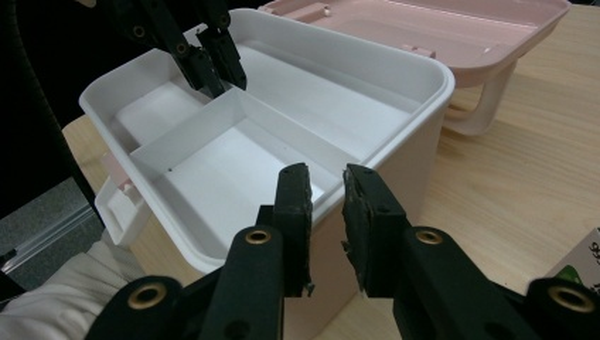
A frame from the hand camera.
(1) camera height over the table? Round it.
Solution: It's 0.23 m up.
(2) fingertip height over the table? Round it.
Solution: The tips are 0.14 m up.
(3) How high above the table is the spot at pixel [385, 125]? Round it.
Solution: Its height is 0.10 m.
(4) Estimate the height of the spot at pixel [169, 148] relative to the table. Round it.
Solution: Its height is 0.12 m.
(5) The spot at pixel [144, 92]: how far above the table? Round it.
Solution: It's 0.11 m up.
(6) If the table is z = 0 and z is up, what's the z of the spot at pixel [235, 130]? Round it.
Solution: Its height is 0.11 m.
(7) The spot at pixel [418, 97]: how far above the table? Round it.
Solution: Its height is 0.11 m.
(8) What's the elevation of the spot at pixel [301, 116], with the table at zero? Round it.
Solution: Its height is 0.10 m.
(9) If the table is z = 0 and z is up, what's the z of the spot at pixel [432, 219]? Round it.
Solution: Its height is 0.00 m.
